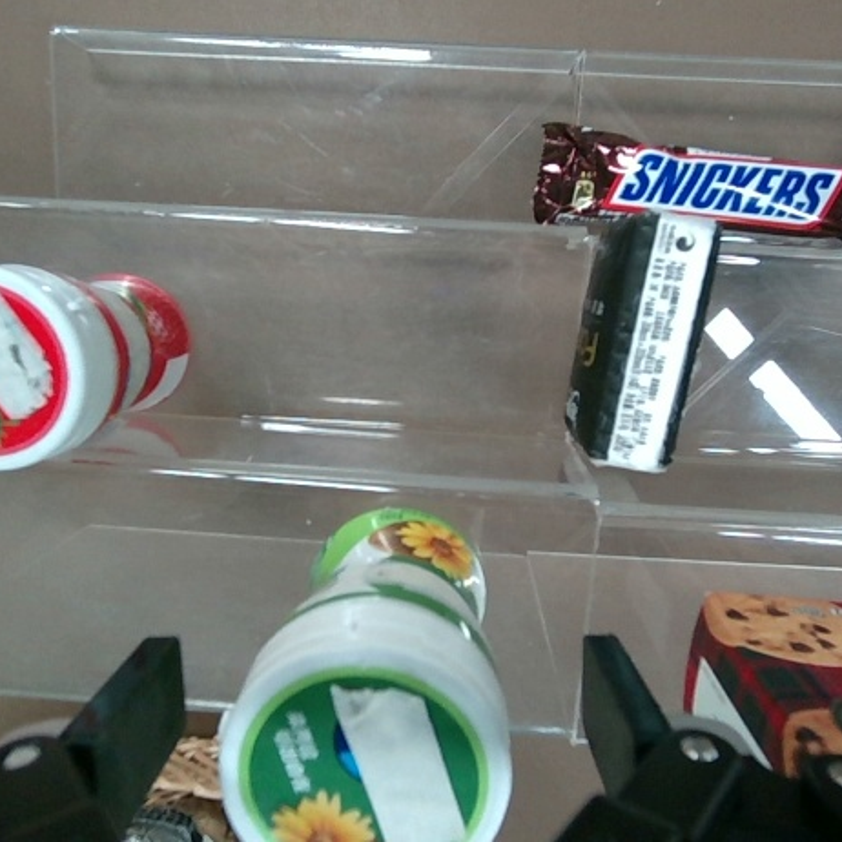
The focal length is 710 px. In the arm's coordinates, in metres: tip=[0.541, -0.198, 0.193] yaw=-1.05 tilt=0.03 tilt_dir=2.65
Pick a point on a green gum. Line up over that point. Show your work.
Green gum: at (376, 708)
Where the gripper would land: (385, 646)
Gap right in the image ≈ 0.001 m
Gap up in the image ≈ 0.004 m
Image right, in the arm's axes = (cos(yaw), sin(yaw)) = (cos(-1.05), sin(-1.05)) = (0.498, -0.867)
Image up, in the arm's axes = (-sin(yaw), cos(yaw)) = (0.867, 0.498)
Move = gap right × image right + gap up × image up = 0.001 × (0.498, -0.867) + 0.004 × (0.867, 0.498) = (0.004, 0.001) m
Target = tip + move = (0.541, -0.198) + (0.004, 0.001) = (0.545, -0.197) m
Length of the move = √(0.004² + 0.001²) = 0.004 m
Lined up before moving (within 0.02 m)? 0.004 < 0.02, so yes
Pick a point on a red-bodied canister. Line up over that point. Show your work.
Red-bodied canister: at (22, 359)
Where the gripper would land: (385, 646)
Gap right in the image ≈ -0.095 m
Gap up in the image ≈ 0.062 m
Image right, in the arm's axes = (cos(yaw), sin(yaw)) = (cos(-1.05), sin(-1.05)) = (0.498, -0.867)
Image up, in the arm's axes = (-sin(yaw), cos(yaw)) = (0.867, 0.498)
Move = gap right × image right + gap up × image up = -0.095 × (0.498, -0.867) + 0.062 × (0.867, 0.498) = (0.006, 0.113) m
Target = tip + move = (0.541, -0.198) + (0.006, 0.113) = (0.547, -0.085) m
Length of the move = √(0.006² + 0.113²) = 0.113 m
Lined up before moving (within 0.02 m)? 0.113 ≥ 0.02, so no
